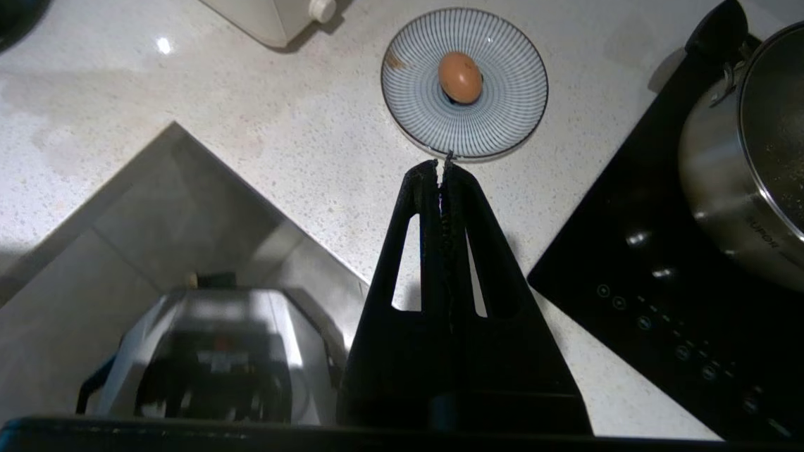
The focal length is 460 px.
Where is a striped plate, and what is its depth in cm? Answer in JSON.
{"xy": [478, 130], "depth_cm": 49.9}
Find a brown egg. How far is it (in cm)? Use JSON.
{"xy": [459, 72], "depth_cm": 47.5}
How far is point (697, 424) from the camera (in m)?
0.430
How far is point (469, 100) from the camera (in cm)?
48.9
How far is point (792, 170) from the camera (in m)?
0.487
